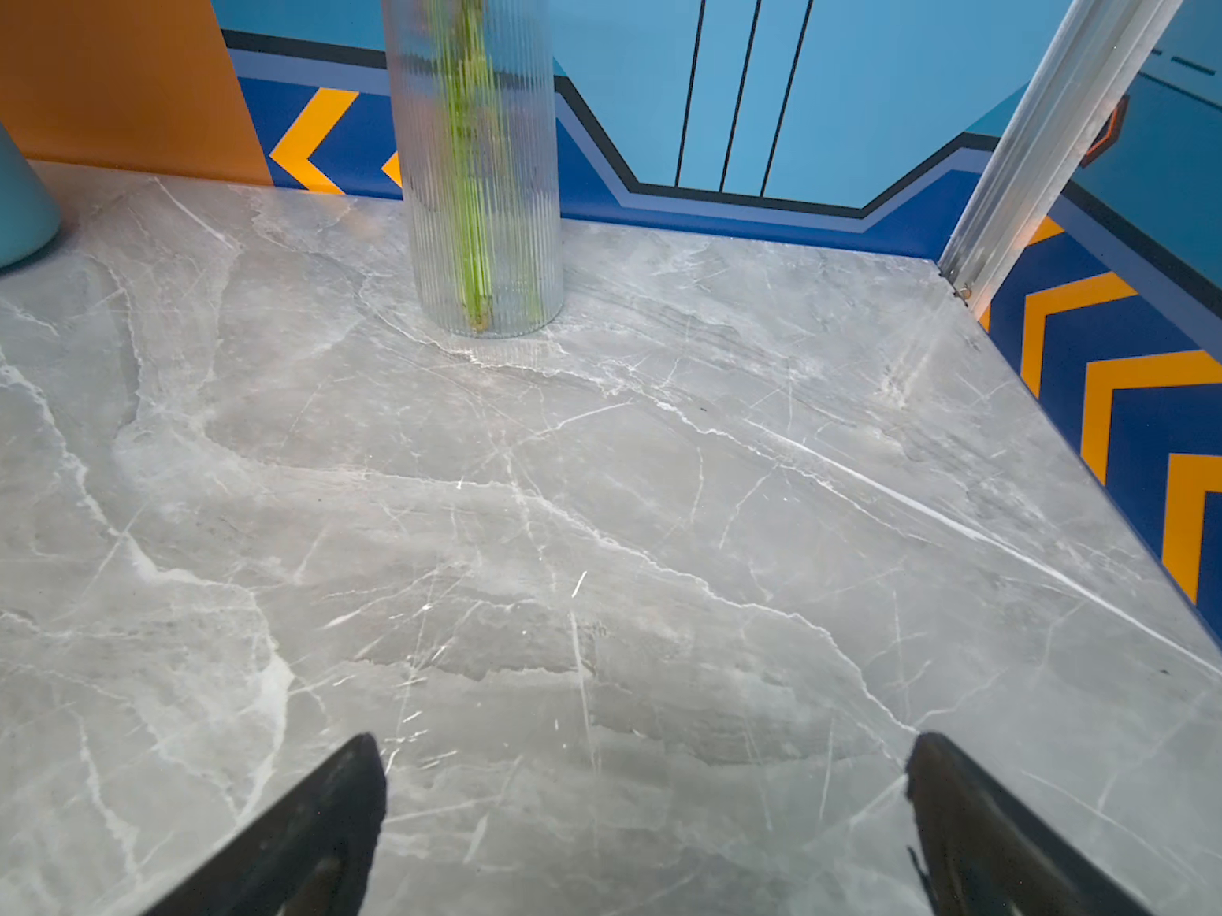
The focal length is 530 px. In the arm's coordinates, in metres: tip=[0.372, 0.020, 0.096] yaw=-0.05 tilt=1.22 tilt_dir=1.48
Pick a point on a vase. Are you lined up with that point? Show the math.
Vase: at (466, 50)
Going straight down, the gripper lands at: (606, 852)
Offset right in the picture ≈ -0.081 m
Offset up in the picture ≈ 0.258 m
Picture right, in the arm's axes = (cos(yaw), sin(yaw)) = (cos(-0.05), sin(-0.05)) = (0.999, -0.050)
Picture up, in the arm's axes = (-sin(yaw), cos(yaw)) = (0.050, 0.999)
Move = offset right * picture right + offset up * picture up = -0.081 * (0.999, -0.050) + 0.258 * (0.050, 0.999) = (-0.068, 0.262) m
Target = tip + move = (0.372, 0.020) + (-0.068, 0.262) = (0.304, 0.282) m
Length of the move = sqrt((-0.068)^2 + 0.262^2) = 0.271 m
Lined up (within 0.02 m)? 0.271 >= 0.02, so no
